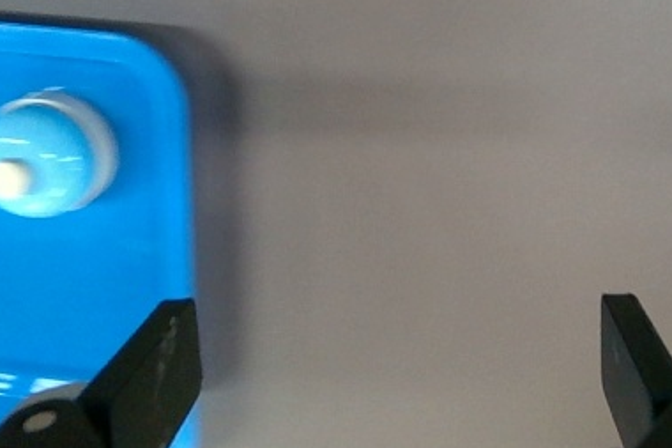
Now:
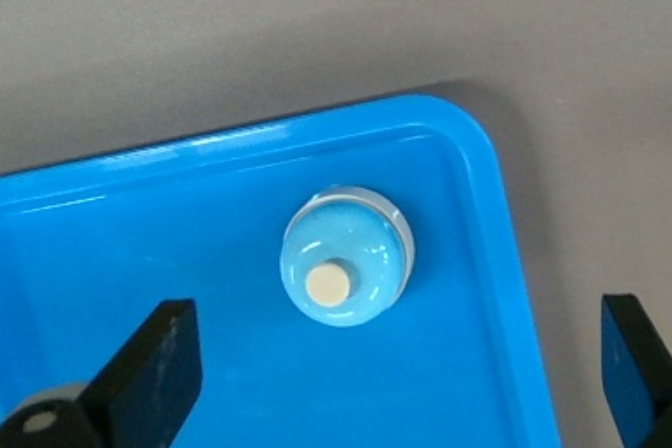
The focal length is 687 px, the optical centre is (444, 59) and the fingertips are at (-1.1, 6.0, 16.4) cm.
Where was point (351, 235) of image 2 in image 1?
[41, 142]
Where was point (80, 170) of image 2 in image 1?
out of view
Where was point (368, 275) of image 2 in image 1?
[50, 181]
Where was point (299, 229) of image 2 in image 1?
out of view
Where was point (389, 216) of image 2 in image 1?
[95, 132]
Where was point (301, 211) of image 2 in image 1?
[9, 104]
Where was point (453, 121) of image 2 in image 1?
[152, 68]
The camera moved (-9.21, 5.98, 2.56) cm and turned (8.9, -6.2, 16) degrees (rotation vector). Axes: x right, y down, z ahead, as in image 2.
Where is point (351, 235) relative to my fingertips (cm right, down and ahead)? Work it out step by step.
Match in image 1: (41, 142)
Lens distortion: small
Without the rotation = (41, 142) rotated by (-8.9, 6.2, -16) degrees = (172, 343)
Shift in x = 172 - 351 = -179 px
Pixels from centre = 172 - 444 = -272 px
Depth = (focal length × move right - pixels from centre × move ahead) / shift = (687 × (-9.21) - (-272) × 2.56) / (-179) = (-6327.27 - (-696.32)) / (-179) = -5630.95 / (-179) = 31.5 cm
Right of the camera = (x - centre x) × depth / focal length = (351 - 444) × 31.5 / 687 = -4.3 cm
Down from the camera = (y - centre y) × depth / focal length = (235 - 59) × 31.5 / 687 = 8.1 cm
Offset = (right, down, depth) - fingertips = (-4.3, 8.1, 31.5) - (-1.1, 6.0, 16.4) = (-3.2, 2.1, 15.1) cm
Is that point where the fingertips would close? no
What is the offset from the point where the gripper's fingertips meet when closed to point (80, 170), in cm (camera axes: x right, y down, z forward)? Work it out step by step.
Match in image 1: out of view, so can't triangulate
Depth ≈ 32.5 cm
Right of the camera ≈ -17.4 cm
Down from the camera ≈ 5.3 cm
Offset = (right, down, depth) - fingertips = (-17.4, 5.3, 32.5) - (-1.1, 6.0, 16.4) = (-16.3, -0.7, 16.1) cm
Is that point where the fingertips would close? no
